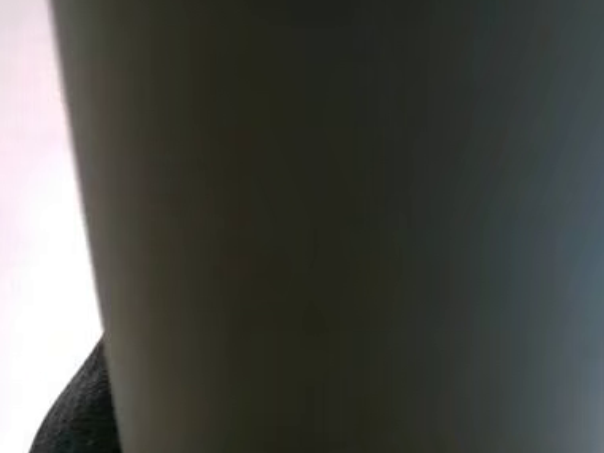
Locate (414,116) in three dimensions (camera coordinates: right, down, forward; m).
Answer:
(0.009, -0.008, 0.050)

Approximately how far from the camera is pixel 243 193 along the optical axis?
2.10 inches

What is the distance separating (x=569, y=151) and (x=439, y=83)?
13 millimetres

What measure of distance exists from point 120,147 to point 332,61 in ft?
0.068

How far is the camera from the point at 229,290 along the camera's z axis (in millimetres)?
57

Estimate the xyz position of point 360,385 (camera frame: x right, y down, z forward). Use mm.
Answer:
(5, 14, 60)

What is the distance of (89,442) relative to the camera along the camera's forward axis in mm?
66

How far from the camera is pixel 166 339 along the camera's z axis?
0.061 metres

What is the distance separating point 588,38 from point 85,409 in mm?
60

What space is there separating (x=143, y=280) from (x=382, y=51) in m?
0.030

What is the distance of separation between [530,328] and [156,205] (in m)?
0.035

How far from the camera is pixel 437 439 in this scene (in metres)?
0.062

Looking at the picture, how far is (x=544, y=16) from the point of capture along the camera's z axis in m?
0.049

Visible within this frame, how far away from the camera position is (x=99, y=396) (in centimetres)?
7.1

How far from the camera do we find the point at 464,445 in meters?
0.062

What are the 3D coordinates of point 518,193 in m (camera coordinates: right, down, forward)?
(0.018, -0.003, 0.053)

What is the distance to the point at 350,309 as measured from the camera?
0.185ft
